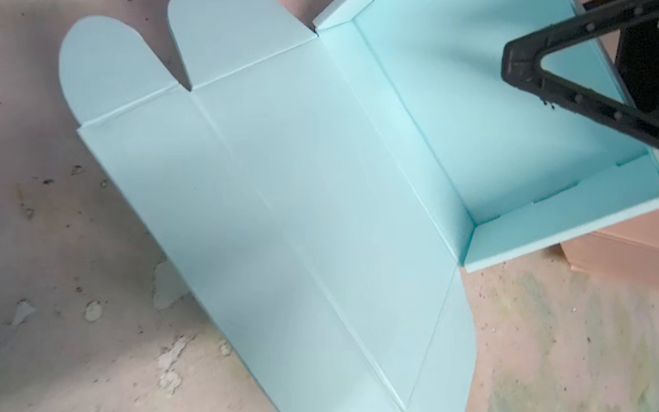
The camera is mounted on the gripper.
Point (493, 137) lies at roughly 24.2 cm from the camera.
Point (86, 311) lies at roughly 17.2 cm from the camera.
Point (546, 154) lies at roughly 23.3 cm from the camera.
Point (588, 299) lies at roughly 33.6 cm from the camera.
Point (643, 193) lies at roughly 20.1 cm from the camera.
